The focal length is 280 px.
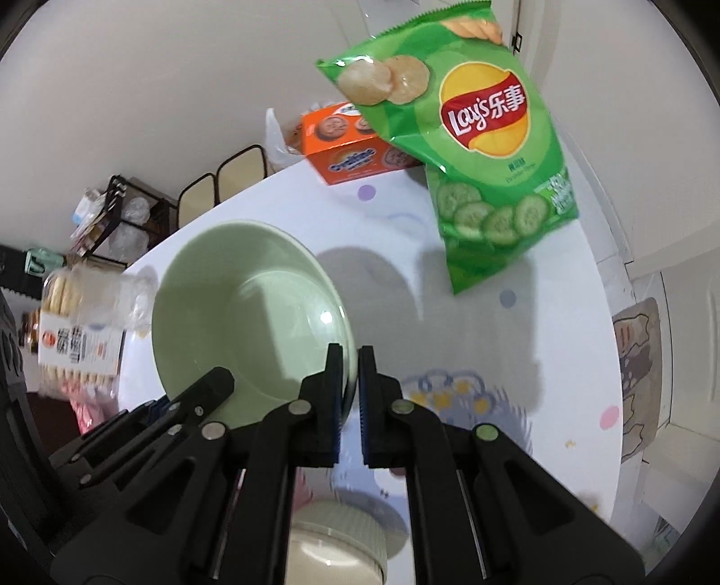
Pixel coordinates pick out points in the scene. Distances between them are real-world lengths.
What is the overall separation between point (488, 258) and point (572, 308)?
3.85 inches

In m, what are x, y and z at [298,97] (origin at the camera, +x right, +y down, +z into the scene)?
(-0.156, -0.576, 0.711)

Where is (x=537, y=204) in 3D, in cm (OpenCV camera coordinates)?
(11.6, -4.8, 13.6)

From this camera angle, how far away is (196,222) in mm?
292

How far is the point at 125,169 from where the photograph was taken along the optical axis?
26.67 inches

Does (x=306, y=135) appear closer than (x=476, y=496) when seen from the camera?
No

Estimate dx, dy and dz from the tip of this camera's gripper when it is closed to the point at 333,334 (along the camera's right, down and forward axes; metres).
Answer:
(-0.009, -0.008, 0.020)

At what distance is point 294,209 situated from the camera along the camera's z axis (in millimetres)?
253

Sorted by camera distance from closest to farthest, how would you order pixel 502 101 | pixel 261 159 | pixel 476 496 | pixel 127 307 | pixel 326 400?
pixel 476 496 → pixel 326 400 → pixel 502 101 → pixel 127 307 → pixel 261 159

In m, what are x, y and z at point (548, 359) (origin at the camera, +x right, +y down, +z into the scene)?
(0.159, 0.061, 0.171)

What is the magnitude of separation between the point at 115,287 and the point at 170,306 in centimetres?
20.4

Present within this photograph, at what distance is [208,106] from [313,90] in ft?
1.071

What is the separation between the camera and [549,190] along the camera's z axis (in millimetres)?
133

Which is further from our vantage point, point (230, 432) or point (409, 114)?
point (409, 114)

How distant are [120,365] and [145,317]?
5.47 inches

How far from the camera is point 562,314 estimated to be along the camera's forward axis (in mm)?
173

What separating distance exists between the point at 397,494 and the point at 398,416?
186mm

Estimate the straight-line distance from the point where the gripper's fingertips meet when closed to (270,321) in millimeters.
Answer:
58

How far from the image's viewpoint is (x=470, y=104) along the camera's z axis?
0.119 metres

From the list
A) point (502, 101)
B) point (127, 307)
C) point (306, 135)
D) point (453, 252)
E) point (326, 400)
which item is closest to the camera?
point (326, 400)

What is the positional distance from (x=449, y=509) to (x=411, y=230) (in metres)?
0.202

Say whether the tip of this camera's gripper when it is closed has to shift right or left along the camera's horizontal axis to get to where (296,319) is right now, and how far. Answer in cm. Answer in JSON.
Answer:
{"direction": "left", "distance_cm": 3.1}

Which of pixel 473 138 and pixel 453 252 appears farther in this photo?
pixel 453 252

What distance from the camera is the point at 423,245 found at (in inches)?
8.44

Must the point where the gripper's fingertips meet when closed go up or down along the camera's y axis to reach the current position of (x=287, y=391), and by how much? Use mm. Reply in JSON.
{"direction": "down", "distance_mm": 29}

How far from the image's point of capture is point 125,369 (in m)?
0.305

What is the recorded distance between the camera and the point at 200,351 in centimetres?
14.4
